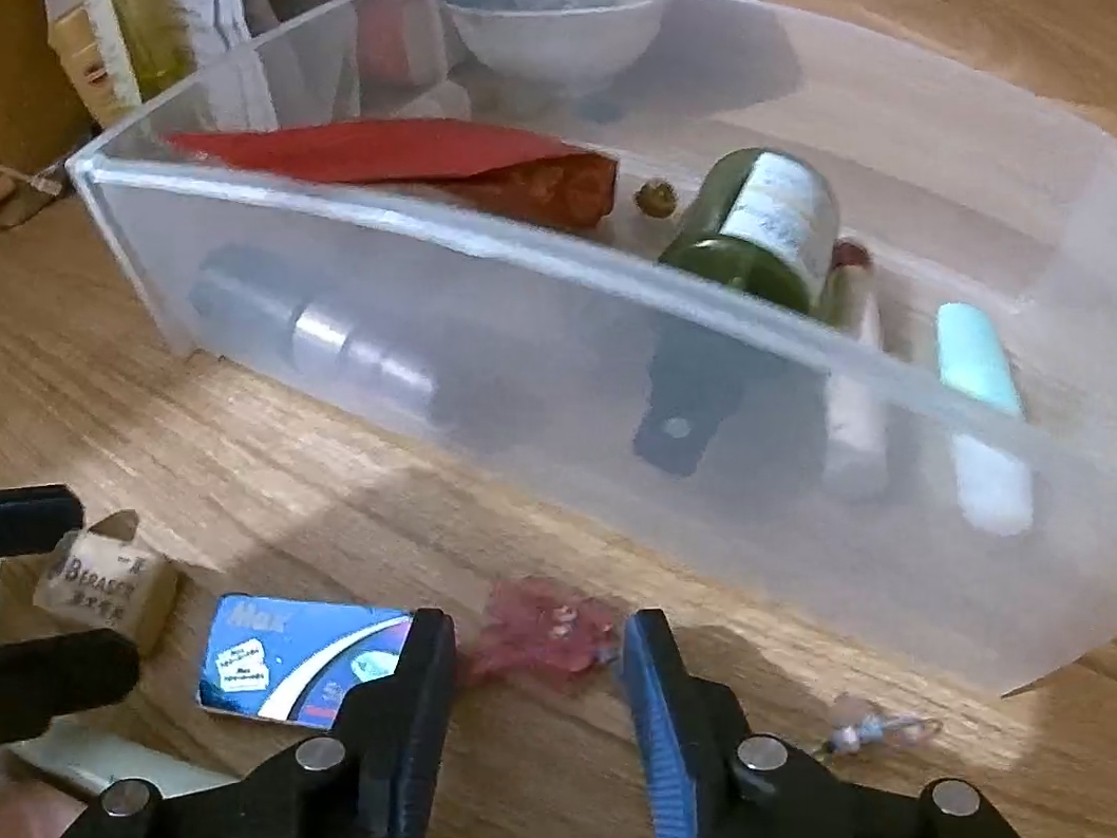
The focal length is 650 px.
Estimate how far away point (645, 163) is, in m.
0.226
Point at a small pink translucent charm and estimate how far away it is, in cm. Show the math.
Location: (542, 629)
Opposite edges: (540, 680), (554, 580)
Apparent span = sqrt((554 - 540)**2 + (680 - 580)**2) = 101 px
Real span ~ 2.1 cm
Depth = focal length * real span / apparent span = 650 * 2.1 / 101 = 13.5 cm
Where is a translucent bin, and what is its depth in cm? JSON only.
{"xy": [506, 342], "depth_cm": 10.4}
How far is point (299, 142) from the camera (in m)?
0.124
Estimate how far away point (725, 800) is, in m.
0.069
